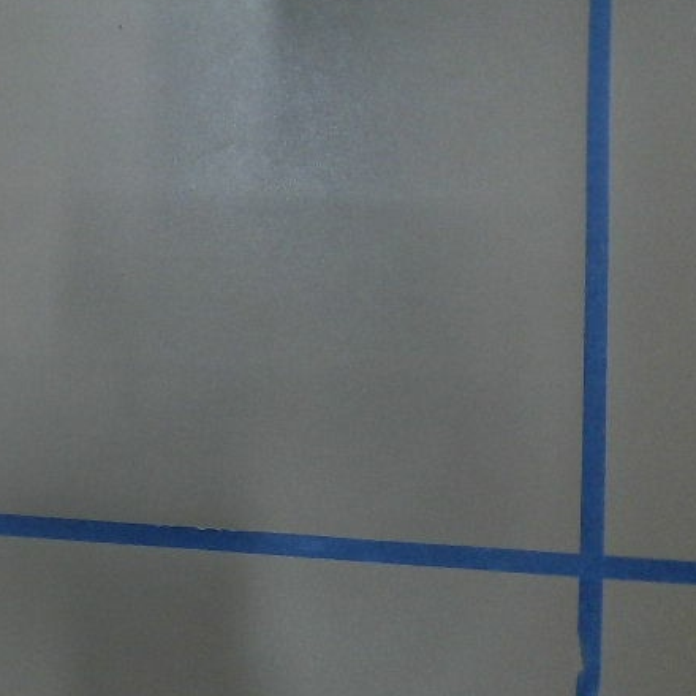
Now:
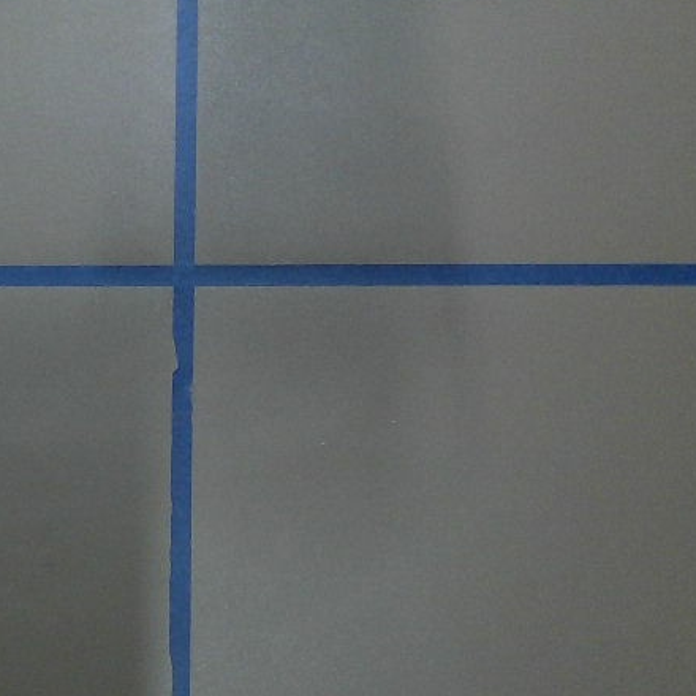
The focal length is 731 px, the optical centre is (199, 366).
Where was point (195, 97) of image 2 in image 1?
[606, 373]
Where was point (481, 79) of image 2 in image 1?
out of view
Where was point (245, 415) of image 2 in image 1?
out of view
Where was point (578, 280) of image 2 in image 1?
out of view
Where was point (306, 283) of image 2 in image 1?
out of view
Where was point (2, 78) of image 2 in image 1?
[393, 338]
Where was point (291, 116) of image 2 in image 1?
out of view
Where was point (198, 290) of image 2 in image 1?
[606, 582]
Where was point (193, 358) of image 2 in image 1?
[602, 659]
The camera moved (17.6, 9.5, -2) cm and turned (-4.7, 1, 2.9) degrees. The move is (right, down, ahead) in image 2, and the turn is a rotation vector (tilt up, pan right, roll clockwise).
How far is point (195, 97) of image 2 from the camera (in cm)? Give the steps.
Match in image 1: (606, 373)
Lens distortion: small
Corrected for the turn = (606, 373) rotated by (4.7, -1, -2.9) degrees = (589, 293)
Disparity in x = 589 - 195 = 394 px
Pixels from centre = 589 - 199 = 390 px
Depth = (focal length * move right - pixels from centre * move ahead) / disparity = (731 * 17.6 - 390 * (-2)) / 394 = (12865.6 - (-780)) / 394 = 13645.6 / 394 = 34.6 cm
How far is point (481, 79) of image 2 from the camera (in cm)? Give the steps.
Match in image 1: out of view, so can't triangulate
Depth by eye ≈ 33.8 cm
